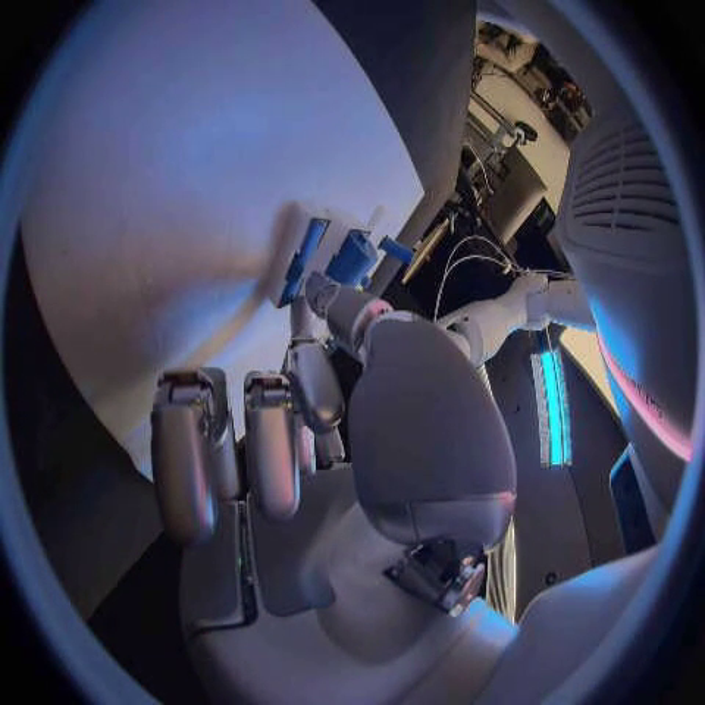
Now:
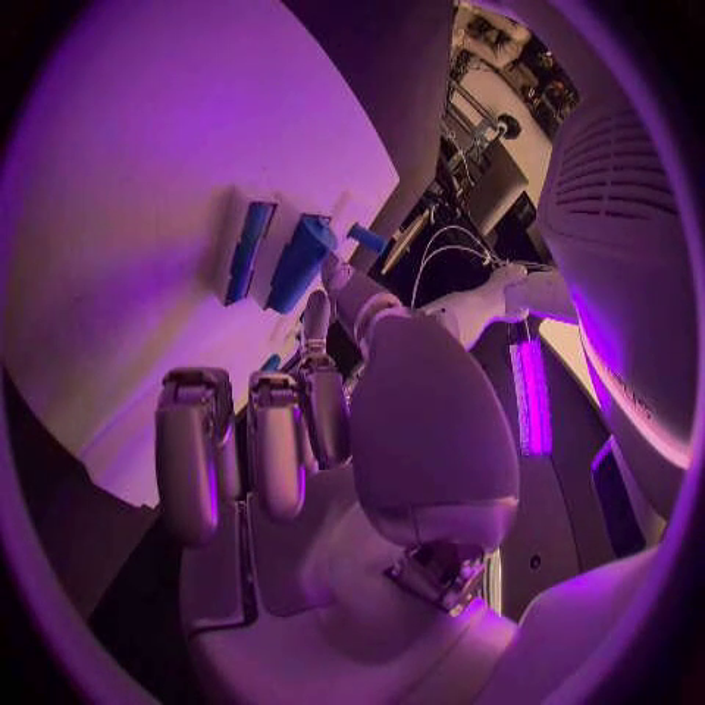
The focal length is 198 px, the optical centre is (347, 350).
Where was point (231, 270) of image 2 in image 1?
[286, 278]
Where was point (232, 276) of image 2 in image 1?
[287, 283]
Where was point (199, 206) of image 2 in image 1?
[265, 219]
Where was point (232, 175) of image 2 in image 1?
[294, 193]
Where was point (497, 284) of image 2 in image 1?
[518, 292]
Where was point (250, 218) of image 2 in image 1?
[309, 232]
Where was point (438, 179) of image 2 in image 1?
[458, 189]
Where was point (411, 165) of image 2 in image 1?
[436, 178]
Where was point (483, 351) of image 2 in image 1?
[506, 360]
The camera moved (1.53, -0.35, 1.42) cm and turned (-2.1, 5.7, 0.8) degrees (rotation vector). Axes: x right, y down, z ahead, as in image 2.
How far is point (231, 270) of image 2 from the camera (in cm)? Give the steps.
In image 1: (286, 278)
Lens distortion: too large to triangulate
Depth by eye: about 9.3 cm
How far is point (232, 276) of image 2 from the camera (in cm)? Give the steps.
In image 1: (287, 283)
Lens distortion: too large to triangulate
Depth by eye: about 9.7 cm
